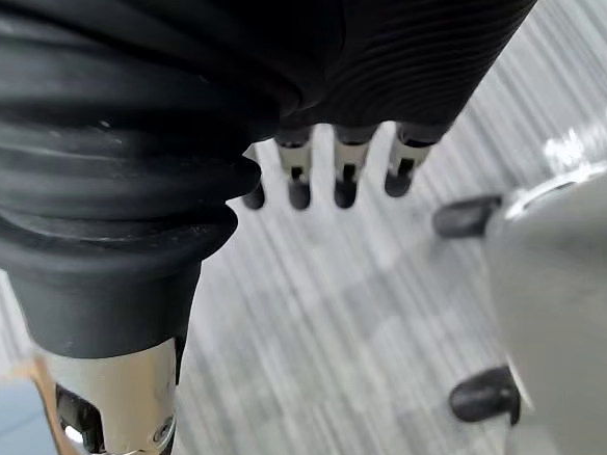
Input: How far into the scene is the spot at (380,20), counting from the camera?
Output: About 2.6 inches.
Input: What's the camera's distance to the spot at (295,432)?
Output: About 23.3 inches.
Input: What is the distance between the camera and the spot at (360,208)?
Output: About 22.9 inches.
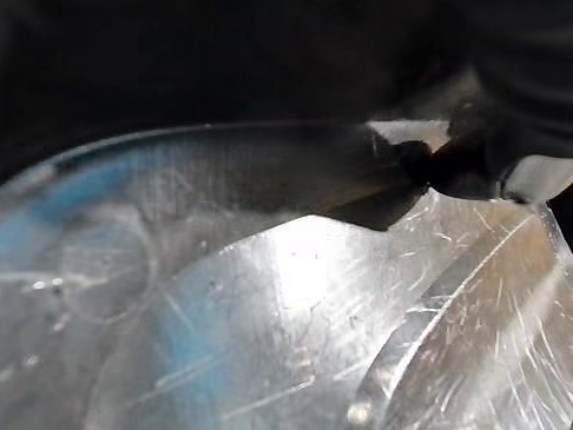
Input: How far into the scene is the spot at (86,123), counting from the camera?
Output: About 3.1 inches.
Input: What's the camera's distance to the spot at (244,100)?
Output: About 3.5 inches.
Input: What is the distance between the camera and the spot at (38,354)?
Output: About 2.9 inches.
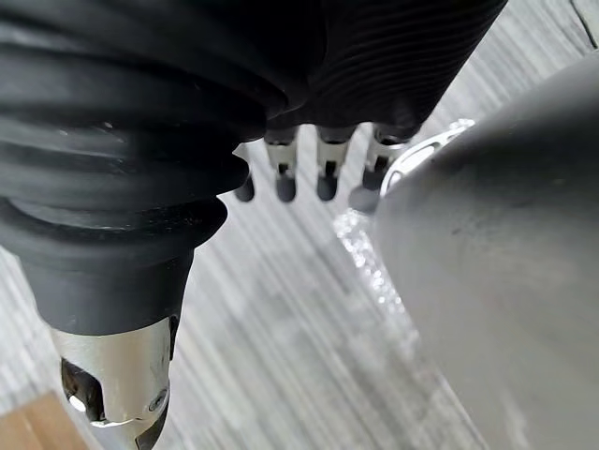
Input: How far into the scene is the spot at (528,67), counting from the camera?
Output: About 21.0 inches.
Input: What's the camera's distance to the spot at (334,88)?
Output: About 3.3 inches.
Input: What is the distance between the camera and the spot at (280,269)?
Output: About 25.1 inches.
